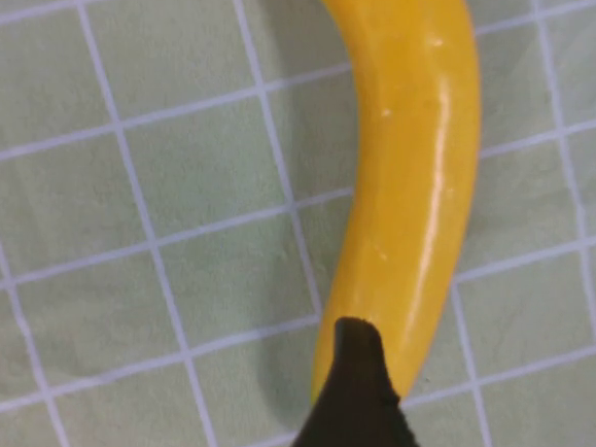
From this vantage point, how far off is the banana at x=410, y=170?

I'd estimate 17.8 cm.

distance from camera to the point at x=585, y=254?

The camera is 22.9 cm from the point at x=585, y=254.

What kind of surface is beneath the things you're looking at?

It is a greenish-grey surface marked with a grid of pale lines.

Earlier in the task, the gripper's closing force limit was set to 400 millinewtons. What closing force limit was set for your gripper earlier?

The closing force limit was set to 400 millinewtons.

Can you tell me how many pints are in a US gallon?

There are 8 US pints in a US gallon.

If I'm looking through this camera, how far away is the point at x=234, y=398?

Approximately 22.1 cm.

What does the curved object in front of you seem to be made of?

Smooth, shiny plastic

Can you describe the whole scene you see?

A shiny yellow-orange object shaped like a banana lies on a greenish-grey surface with a grid of pale lines. A blurry black shape, possibly part of a gripper, pokes in from the bottom edge and overlaps the object's lower end.

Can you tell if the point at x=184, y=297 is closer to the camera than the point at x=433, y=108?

no

